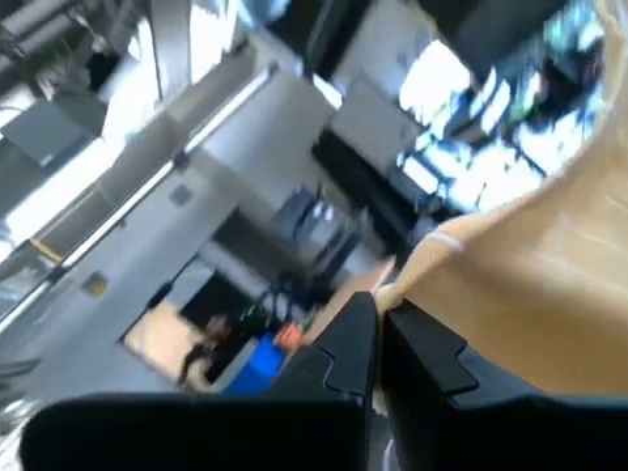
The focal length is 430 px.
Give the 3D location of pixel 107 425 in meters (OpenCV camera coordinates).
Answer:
(-0.017, 0.016, 0.036)

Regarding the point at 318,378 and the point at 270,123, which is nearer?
the point at 318,378

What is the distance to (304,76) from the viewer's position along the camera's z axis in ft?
14.184

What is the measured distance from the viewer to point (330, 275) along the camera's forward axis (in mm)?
3519

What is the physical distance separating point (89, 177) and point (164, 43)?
111.7 cm

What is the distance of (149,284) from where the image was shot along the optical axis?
377.9 centimetres

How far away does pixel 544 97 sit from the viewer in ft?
7.449

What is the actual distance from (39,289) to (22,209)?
0.977 m

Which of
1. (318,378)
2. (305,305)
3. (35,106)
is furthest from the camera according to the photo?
(305,305)

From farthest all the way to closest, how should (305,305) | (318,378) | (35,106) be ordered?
1. (305,305)
2. (35,106)
3. (318,378)

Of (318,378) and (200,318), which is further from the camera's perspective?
(200,318)

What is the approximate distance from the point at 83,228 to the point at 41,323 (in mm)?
854

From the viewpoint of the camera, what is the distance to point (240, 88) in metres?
4.178

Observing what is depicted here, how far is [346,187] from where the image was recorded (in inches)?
163.55

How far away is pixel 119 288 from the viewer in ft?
12.258

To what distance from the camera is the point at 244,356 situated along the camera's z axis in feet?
10.407

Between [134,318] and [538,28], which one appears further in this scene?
[134,318]

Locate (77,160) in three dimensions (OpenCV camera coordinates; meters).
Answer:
(-1.557, -0.497, 2.872)

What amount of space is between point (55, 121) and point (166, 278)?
5.248ft

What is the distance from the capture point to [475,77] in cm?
321.6

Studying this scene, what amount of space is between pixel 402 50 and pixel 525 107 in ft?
5.168

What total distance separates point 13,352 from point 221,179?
2.201 m

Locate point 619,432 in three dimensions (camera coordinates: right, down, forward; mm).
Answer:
(24, 16, 32)
